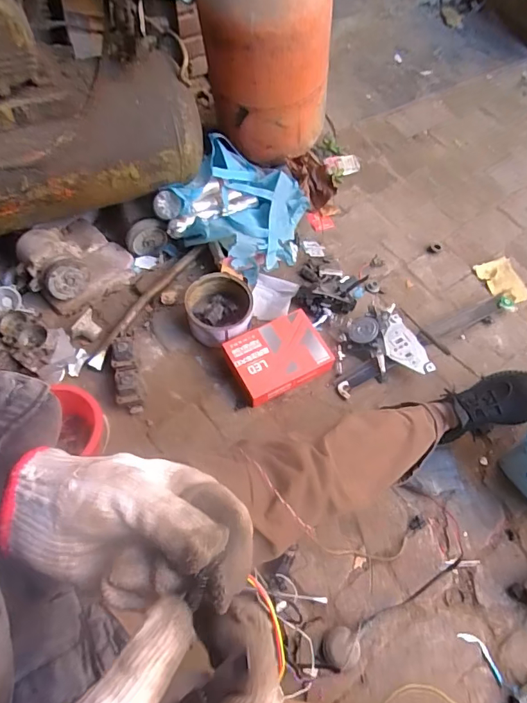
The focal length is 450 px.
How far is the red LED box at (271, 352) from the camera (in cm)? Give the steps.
Edge pixels: (235, 379), (322, 335)
True size ~ 22.2 cm
Apparent size = sqrt((322 - 235)**2 + (379 - 335)**2) = 97 px
Depth = focal length * true size / apparent size = 450 * 22.2 / 97 = 103.0 cm
